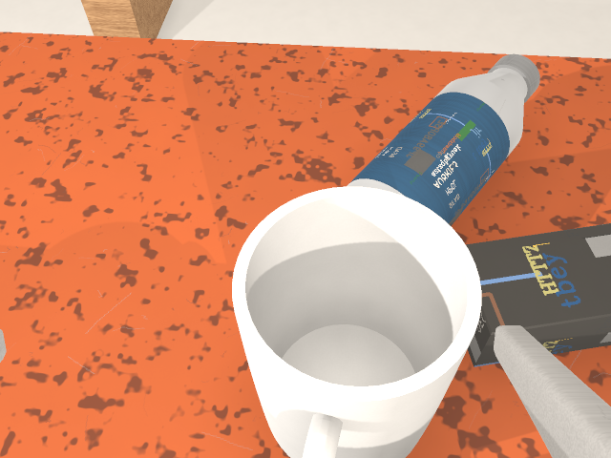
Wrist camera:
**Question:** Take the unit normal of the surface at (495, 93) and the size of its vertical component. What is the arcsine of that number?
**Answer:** approximately 76°

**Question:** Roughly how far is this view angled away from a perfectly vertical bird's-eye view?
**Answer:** approximately 36°

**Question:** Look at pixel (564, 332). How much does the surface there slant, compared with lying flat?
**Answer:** approximately 90°

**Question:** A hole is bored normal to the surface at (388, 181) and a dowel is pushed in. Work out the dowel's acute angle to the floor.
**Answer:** approximately 83°

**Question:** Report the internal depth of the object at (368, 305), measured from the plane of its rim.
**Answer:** approximately 99 mm

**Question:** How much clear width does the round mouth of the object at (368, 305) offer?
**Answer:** approximately 73 mm

